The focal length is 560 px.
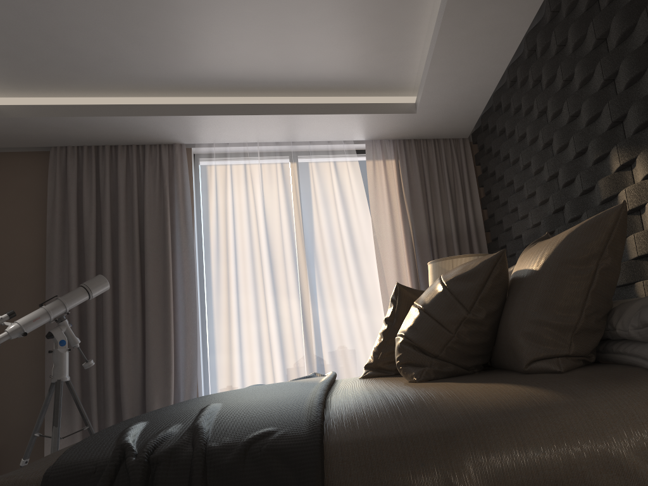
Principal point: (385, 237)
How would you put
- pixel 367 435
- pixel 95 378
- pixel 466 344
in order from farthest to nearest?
1. pixel 95 378
2. pixel 466 344
3. pixel 367 435

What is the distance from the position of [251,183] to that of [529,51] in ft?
7.86

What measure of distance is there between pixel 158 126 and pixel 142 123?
115mm

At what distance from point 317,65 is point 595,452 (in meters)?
3.28

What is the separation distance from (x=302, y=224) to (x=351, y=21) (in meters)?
1.81

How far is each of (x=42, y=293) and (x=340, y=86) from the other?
271cm

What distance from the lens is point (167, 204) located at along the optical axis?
170 inches

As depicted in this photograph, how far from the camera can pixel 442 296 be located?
1.90 m

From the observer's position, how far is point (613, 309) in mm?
1719

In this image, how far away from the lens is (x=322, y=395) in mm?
1426

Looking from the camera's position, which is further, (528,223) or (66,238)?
(66,238)

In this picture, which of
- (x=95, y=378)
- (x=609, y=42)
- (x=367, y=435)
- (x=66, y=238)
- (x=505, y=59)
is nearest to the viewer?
(x=367, y=435)

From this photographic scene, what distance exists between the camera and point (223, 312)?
4.30 metres

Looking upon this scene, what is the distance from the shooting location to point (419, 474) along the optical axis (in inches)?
45.0

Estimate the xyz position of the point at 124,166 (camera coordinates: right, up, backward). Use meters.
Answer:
(-2.04, 0.55, -4.36)

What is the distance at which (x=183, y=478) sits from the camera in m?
1.12

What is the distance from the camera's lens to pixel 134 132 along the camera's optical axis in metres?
4.18

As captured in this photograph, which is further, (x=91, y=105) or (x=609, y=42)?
(x=91, y=105)

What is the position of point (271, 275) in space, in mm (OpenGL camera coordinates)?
(-923, -309, -4505)

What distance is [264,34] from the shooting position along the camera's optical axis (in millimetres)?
3411

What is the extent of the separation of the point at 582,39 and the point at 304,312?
2.84 m

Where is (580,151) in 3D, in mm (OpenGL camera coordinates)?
(986, 433, -2807)

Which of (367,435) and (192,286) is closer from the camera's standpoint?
(367,435)
